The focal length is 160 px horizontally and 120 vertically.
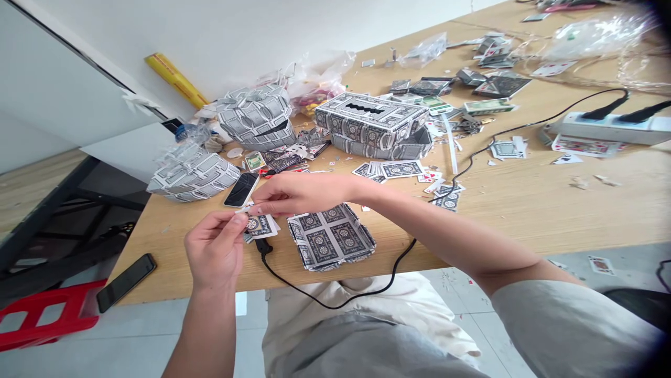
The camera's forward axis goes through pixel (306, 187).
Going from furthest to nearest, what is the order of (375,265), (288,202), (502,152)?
(502,152), (375,265), (288,202)

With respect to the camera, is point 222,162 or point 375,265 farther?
point 222,162

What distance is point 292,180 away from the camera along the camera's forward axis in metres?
0.187

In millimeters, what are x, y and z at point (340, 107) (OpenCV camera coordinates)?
(86, -268, 412)

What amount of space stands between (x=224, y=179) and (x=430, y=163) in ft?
1.835

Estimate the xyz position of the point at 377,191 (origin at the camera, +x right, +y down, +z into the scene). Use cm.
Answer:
(7.9, 0.5, 18.3)

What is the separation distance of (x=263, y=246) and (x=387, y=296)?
0.303 meters

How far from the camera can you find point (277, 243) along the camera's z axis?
1.228ft

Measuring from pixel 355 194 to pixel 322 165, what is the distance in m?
0.309

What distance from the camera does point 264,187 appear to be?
0.198 meters

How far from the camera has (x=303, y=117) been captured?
633mm

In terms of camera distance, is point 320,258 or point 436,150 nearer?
point 320,258

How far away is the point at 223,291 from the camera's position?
22.0cm

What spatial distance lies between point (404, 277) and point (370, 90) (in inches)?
32.22

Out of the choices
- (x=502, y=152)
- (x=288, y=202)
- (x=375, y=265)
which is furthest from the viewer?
(x=502, y=152)

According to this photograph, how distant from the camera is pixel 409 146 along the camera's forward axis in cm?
36.5

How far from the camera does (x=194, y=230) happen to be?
0.218 metres

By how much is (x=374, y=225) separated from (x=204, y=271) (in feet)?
1.027

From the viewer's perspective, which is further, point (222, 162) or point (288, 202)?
point (222, 162)

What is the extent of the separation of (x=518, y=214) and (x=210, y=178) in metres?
0.681

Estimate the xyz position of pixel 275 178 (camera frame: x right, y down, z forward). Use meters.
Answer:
(-0.036, -0.015, 0.193)

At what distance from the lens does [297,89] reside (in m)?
0.625

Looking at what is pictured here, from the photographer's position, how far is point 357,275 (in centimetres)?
30.2
